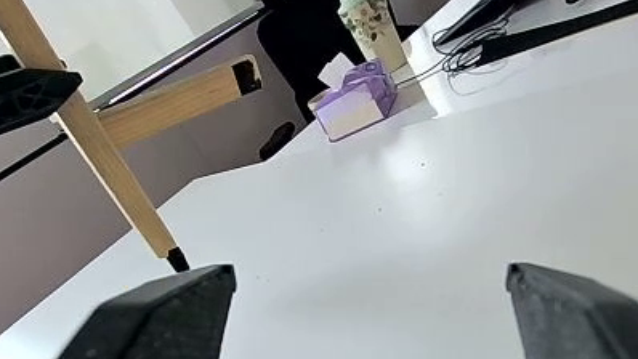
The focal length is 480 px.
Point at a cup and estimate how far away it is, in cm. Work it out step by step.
Location: (363, 12)
Edge pixels: (353, 35), (392, 22)
Size in the image = √((392 − 353)² + (35 − 22)²) = 41 px
Actual size ≈ 7.1 cm
Distance = focal length × actual size / size in the image = 480 × 7.1 / 41 = 83.1 cm
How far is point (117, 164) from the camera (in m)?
0.319
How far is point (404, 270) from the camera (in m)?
0.361
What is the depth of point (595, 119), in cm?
39.2
